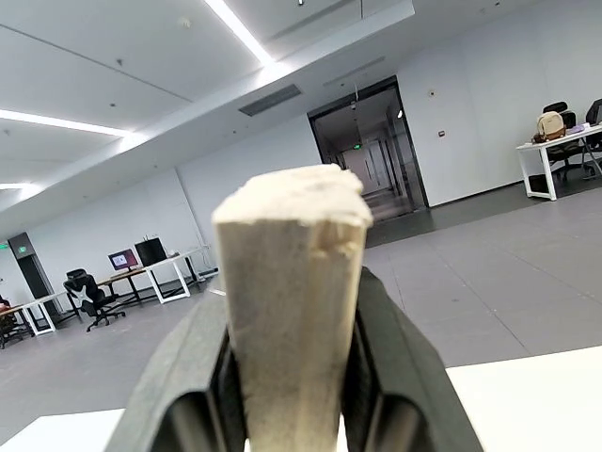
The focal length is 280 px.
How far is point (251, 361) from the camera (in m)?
0.06
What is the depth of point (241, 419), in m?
0.07
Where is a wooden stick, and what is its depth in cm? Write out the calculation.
Location: (292, 230)
Opposite edges: (229, 322), (354, 304)
Apparent size = sqrt((354 - 229)**2 + (322 - 304)**2) = 126 px
Real size ~ 2.6 cm
Depth = focal length * real size / apparent size = 280 * 2.6 / 126 = 5.8 cm
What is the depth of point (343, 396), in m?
0.07
